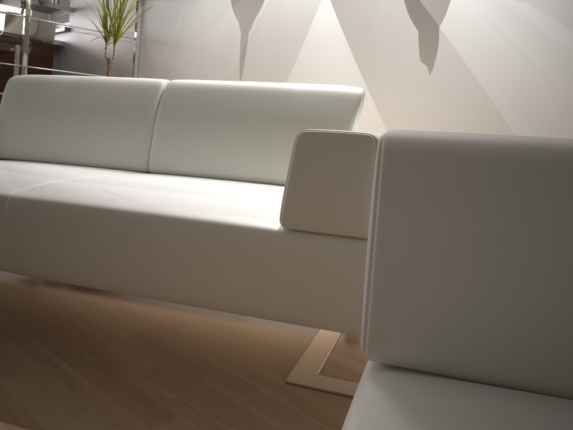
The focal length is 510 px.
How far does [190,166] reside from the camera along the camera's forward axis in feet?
5.75

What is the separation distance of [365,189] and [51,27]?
3621mm

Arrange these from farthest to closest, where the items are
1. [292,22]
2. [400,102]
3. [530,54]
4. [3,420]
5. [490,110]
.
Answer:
[292,22], [400,102], [490,110], [530,54], [3,420]

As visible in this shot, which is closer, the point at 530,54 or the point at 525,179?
the point at 525,179

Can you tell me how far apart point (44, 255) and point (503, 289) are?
1088mm

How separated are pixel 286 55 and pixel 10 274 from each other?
1.61 metres

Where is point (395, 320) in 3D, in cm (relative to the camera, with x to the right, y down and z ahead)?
(9, 9, 44)

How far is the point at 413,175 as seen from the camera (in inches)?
17.3

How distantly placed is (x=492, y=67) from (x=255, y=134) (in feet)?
3.20

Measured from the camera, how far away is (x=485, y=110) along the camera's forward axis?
1954 millimetres

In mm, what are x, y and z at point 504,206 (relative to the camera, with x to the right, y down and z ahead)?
(176, -7, 416)

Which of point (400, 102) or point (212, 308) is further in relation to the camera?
point (400, 102)

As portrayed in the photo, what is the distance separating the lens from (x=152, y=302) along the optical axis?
5.57 ft

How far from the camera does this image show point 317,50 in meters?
2.48

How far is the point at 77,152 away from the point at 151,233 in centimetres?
93

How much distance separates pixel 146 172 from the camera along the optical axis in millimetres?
1860

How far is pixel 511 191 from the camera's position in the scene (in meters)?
0.42

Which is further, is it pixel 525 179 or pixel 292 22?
pixel 292 22

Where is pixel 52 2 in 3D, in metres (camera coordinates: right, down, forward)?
(-2.03, -1.83, 4.24)

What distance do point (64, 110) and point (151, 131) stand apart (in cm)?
39

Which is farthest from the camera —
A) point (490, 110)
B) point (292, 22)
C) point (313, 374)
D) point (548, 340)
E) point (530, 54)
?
point (292, 22)

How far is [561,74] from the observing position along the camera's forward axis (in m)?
1.76

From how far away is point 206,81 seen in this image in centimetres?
180
